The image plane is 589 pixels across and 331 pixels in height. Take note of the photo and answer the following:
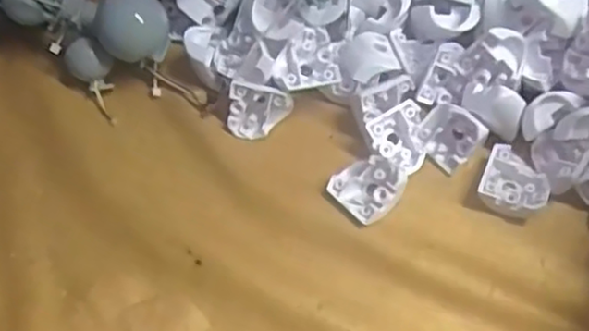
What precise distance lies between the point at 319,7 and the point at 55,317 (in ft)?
0.658

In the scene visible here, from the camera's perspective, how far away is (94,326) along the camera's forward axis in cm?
34.2

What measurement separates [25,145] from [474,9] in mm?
253

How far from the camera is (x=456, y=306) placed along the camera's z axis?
323 millimetres

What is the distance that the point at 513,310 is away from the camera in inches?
12.58

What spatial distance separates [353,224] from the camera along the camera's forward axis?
0.344m

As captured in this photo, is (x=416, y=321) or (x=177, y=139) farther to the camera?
(x=177, y=139)

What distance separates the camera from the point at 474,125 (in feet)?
1.115

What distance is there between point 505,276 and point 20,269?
239 millimetres

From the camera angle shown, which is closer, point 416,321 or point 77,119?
point 416,321

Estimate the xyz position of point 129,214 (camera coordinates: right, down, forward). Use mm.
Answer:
(-84, 25, 365)

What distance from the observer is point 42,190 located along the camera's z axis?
1.247 feet

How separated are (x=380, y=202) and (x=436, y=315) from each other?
0.197ft

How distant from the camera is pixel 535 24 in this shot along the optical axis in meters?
0.347

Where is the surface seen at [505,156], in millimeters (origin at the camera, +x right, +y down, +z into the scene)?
(106, -4, 347)

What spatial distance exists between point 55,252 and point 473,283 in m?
0.207

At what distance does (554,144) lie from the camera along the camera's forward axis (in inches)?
13.77

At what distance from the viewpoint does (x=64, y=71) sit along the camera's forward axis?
0.409 m

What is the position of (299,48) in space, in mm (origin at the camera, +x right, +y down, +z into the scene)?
(3, -62, 371)

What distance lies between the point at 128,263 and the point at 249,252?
60 millimetres

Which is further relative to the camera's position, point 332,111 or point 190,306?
point 332,111
